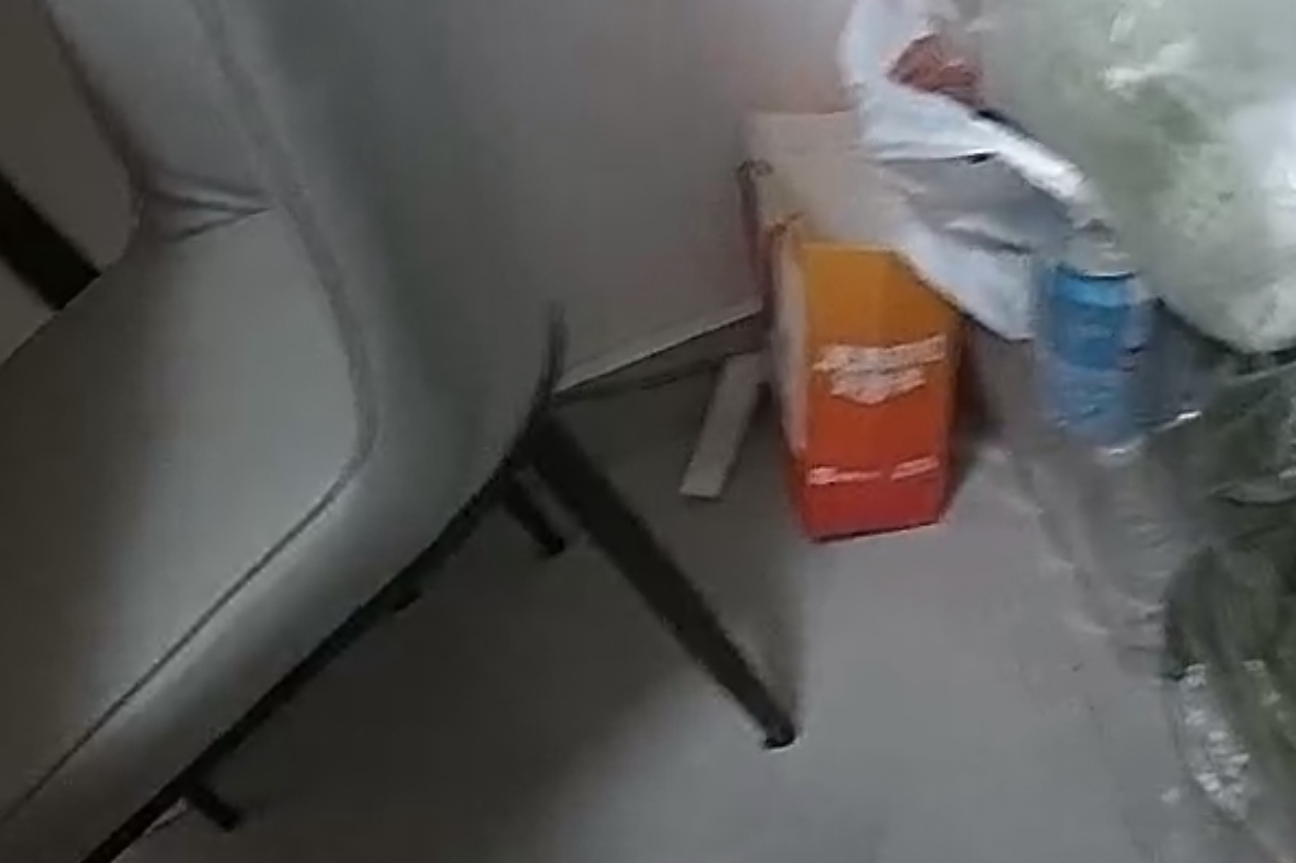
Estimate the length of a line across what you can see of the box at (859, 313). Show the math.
True size ~ 31.6 cm
Edge pixels: (830, 114), (891, 527)
Apparent size = sqrt((891 - 830)**2 + (527 - 114)**2) = 417 px
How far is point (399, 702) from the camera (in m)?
1.12
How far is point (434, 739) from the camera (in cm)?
108.0
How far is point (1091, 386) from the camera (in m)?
0.70
